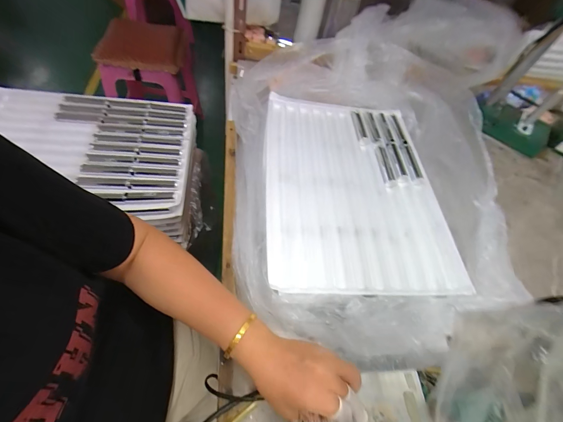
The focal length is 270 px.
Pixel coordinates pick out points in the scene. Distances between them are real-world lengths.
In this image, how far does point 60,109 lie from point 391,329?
0.783 metres

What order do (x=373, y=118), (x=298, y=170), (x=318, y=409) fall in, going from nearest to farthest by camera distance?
(x=318, y=409) → (x=298, y=170) → (x=373, y=118)

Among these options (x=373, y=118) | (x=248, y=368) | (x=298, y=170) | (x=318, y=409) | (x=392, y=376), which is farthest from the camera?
(x=373, y=118)

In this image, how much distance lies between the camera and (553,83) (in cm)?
82.1

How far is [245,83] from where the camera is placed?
0.679 meters

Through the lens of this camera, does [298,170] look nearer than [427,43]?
Yes

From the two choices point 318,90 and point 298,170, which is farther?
point 318,90

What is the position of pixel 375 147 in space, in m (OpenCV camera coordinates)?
(0.193, -0.130, 0.559)

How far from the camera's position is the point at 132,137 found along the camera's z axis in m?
0.606

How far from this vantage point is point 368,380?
341 millimetres

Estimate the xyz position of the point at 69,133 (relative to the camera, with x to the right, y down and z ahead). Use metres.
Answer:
(-0.450, -0.164, 0.579)

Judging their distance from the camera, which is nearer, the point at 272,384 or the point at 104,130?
the point at 272,384

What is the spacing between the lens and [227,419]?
0.322 meters

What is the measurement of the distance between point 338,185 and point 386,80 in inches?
13.24

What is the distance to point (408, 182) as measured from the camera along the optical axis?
1.716ft

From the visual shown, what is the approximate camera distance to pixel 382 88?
2.069 feet

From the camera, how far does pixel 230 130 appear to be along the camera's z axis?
0.579m

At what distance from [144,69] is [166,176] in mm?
683

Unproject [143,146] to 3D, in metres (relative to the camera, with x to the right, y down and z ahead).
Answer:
(-0.302, -0.142, 0.597)

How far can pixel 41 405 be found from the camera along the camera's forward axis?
0.656 feet

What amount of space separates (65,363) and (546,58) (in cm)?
127.0

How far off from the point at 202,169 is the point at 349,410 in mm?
705

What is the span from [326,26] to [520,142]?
0.607 meters
